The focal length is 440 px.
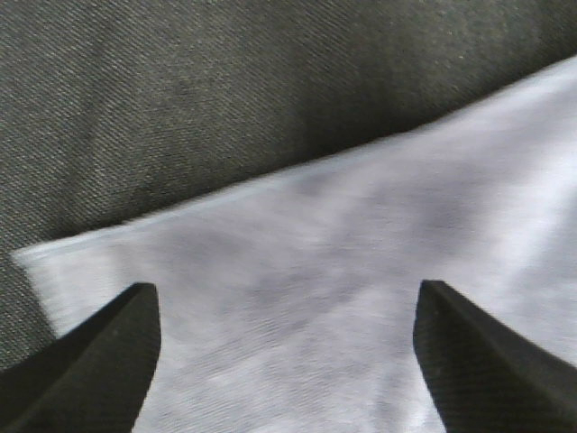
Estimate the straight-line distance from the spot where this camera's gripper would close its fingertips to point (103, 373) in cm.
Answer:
4.9

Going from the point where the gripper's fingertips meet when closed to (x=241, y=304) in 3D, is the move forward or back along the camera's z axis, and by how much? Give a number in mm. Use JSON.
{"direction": "forward", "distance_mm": 71}

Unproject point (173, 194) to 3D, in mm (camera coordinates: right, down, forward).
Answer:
(-49, -1, 192)

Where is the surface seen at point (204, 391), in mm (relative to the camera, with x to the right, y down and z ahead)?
(-35, 82, 190)

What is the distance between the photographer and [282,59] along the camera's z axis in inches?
7.63

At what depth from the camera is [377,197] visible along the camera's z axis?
0.193 meters

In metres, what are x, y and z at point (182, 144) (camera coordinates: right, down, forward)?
(-0.045, -0.023, 0.193)

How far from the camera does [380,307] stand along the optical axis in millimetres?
191

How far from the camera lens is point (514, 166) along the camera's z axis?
19.2 cm

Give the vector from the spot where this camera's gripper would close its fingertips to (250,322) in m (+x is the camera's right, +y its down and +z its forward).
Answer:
(-0.016, 0.022, 0.071)

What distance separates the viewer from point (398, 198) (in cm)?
19.3

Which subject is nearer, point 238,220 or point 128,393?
point 128,393

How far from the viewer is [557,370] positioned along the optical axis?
0.253ft

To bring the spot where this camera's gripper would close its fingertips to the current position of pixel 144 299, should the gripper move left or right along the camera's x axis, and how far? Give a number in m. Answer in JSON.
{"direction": "left", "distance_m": 0.034}

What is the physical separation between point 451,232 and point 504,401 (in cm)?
12.1

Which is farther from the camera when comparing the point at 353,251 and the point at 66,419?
the point at 353,251

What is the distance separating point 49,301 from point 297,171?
0.392ft

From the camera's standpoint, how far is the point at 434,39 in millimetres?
195

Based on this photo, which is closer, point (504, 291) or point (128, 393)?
point (128, 393)

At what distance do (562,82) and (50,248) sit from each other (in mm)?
230

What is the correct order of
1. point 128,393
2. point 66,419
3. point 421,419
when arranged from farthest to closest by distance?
point 421,419 > point 128,393 > point 66,419

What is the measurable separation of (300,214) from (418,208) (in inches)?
2.02

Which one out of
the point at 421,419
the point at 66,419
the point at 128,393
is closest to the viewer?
the point at 66,419

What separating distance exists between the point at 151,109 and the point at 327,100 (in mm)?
76

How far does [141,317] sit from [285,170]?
103mm

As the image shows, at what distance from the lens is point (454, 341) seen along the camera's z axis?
0.322 ft

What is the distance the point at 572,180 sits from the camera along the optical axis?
191 millimetres
